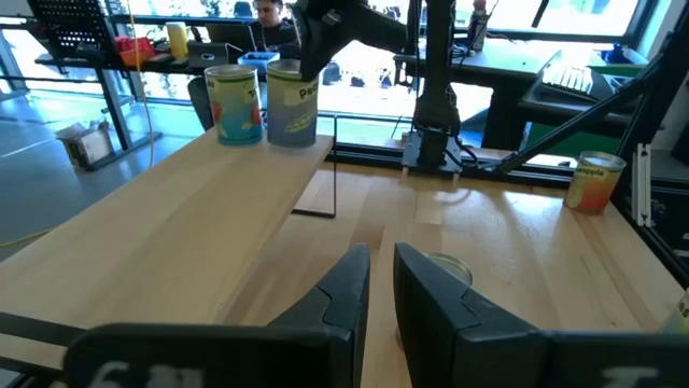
The orange-labelled can — real length in centimetres? Number only.
=> 10.9
